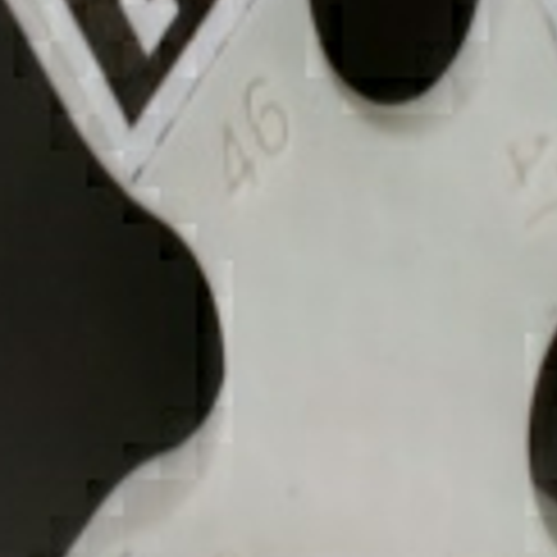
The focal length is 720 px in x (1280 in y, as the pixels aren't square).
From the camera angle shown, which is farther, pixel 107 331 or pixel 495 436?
pixel 107 331

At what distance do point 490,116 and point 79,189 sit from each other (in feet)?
0.239

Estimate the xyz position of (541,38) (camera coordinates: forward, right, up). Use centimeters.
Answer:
(8.7, 3.2, 1.7)

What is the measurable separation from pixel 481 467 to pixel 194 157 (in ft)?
0.146

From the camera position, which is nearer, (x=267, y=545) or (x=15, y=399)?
(x=267, y=545)

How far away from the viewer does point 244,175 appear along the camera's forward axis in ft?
0.289

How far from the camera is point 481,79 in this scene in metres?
0.088

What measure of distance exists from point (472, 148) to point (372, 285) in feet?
0.052

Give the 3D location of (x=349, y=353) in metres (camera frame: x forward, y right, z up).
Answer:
(0.093, 0.009, -0.005)

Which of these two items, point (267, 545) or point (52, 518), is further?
point (52, 518)

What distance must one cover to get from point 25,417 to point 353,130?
0.077m

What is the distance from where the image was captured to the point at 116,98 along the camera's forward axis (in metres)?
0.086

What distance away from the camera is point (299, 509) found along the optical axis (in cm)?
9.6

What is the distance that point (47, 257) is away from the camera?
0.130m

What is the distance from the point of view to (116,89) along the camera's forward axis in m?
0.085

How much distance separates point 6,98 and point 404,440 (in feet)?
0.248

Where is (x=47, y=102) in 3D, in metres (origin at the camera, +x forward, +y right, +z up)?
(0.125, -0.039, 0.017)

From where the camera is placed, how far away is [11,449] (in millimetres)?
137

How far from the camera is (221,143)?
0.087 metres

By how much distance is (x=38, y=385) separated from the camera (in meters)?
0.134

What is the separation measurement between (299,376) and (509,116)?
0.032 metres
